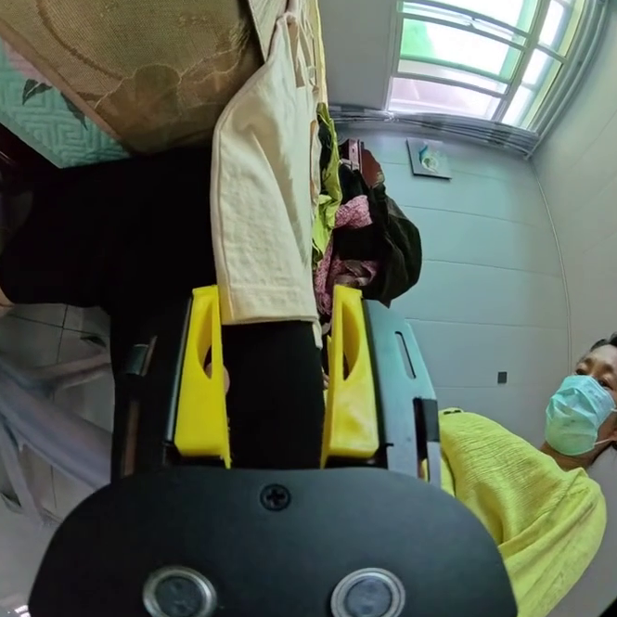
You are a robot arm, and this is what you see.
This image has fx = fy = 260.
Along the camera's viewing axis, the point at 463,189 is 239.5 centimetres out.
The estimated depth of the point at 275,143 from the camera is 24.5 centimetres.
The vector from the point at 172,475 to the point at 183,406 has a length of 2.3 centimetres.
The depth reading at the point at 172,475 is 4.7 centimetres.
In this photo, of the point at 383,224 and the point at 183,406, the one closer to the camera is the point at 183,406.
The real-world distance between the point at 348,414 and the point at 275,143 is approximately 27.3 centimetres.
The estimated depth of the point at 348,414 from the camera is 7.2 centimetres.
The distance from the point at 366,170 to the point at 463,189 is 109.8 centimetres.
